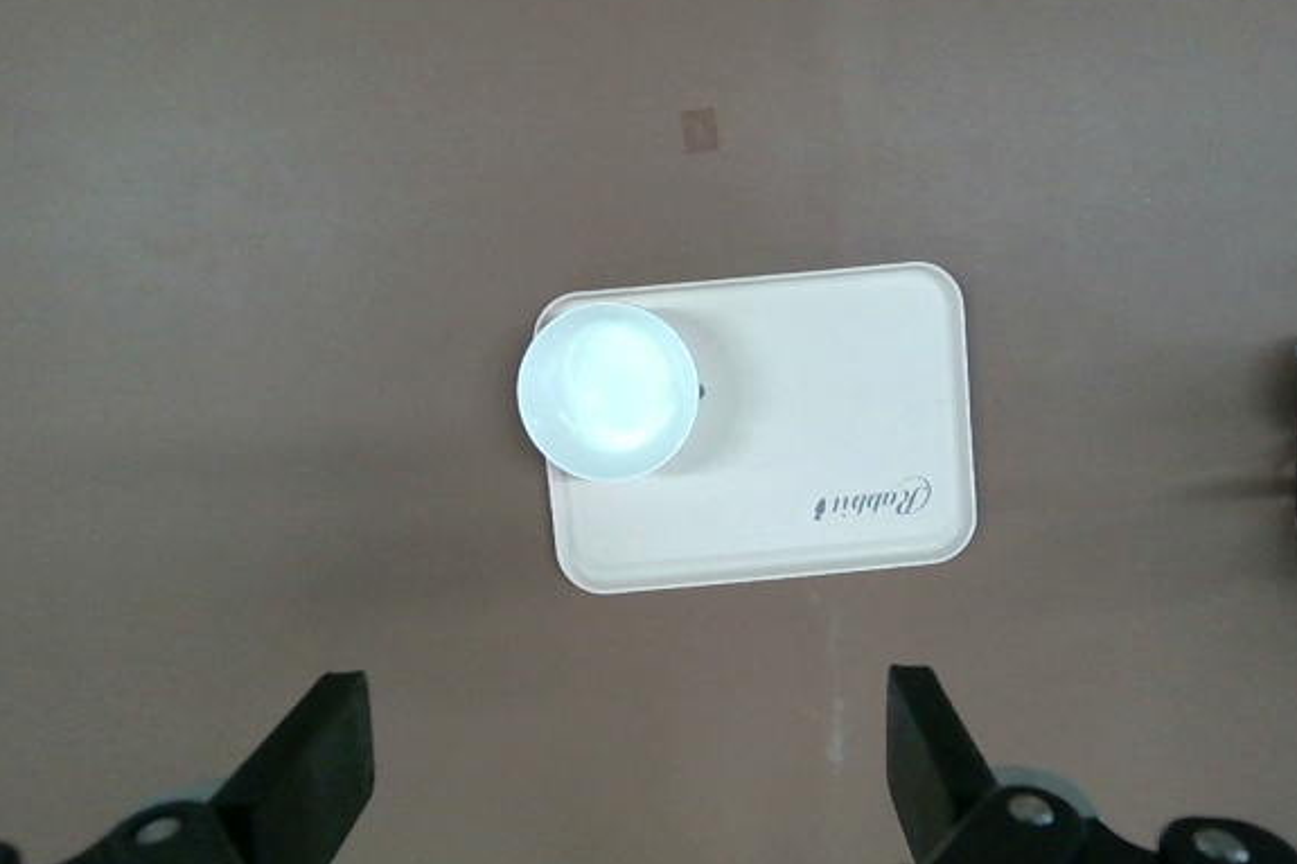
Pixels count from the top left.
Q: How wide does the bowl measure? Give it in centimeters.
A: 11.9 centimeters
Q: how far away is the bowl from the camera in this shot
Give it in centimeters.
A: 61.1 centimeters
